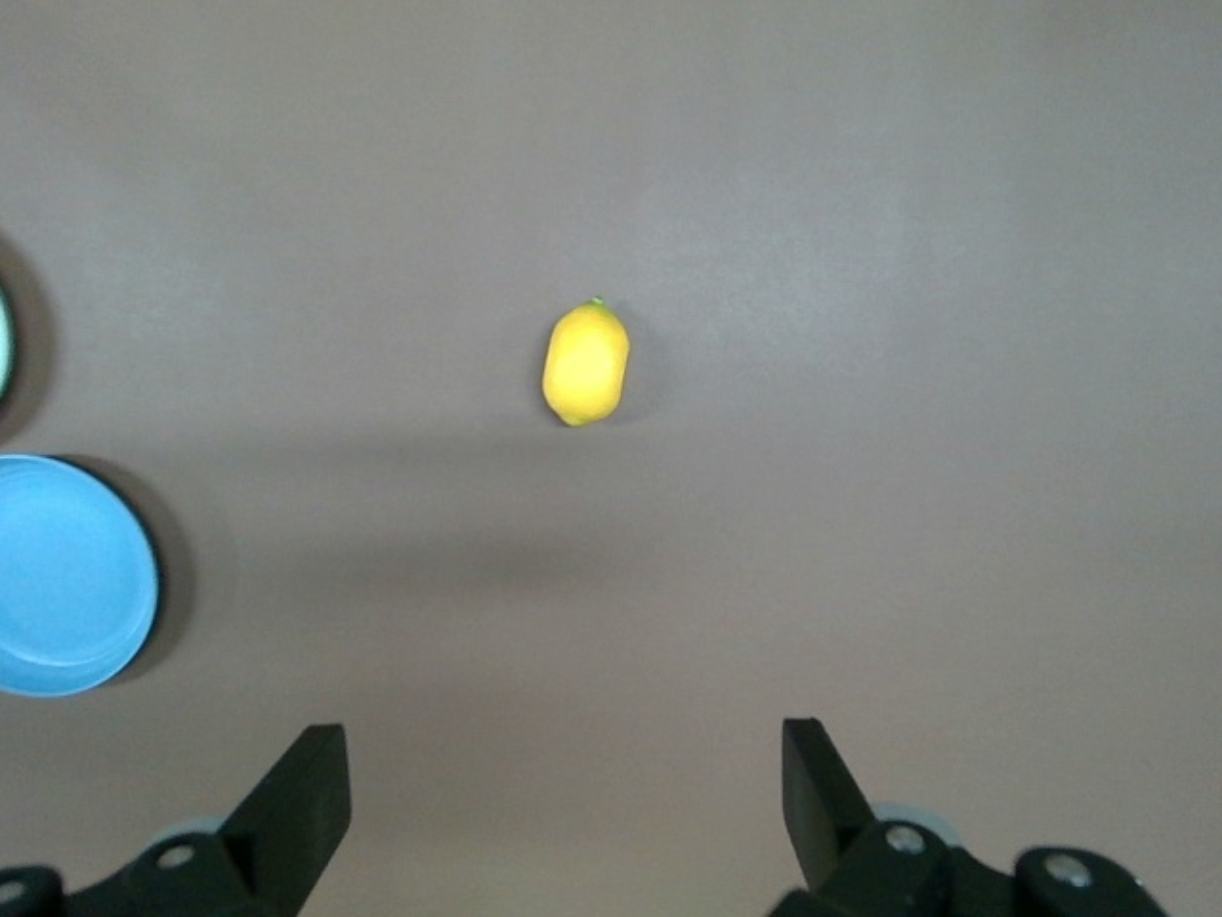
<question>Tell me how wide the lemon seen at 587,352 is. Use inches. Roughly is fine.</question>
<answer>2 inches</answer>
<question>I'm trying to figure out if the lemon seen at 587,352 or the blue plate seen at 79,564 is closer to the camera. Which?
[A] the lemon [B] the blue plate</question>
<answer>A</answer>
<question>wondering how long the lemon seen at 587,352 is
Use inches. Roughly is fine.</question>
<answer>4 inches</answer>
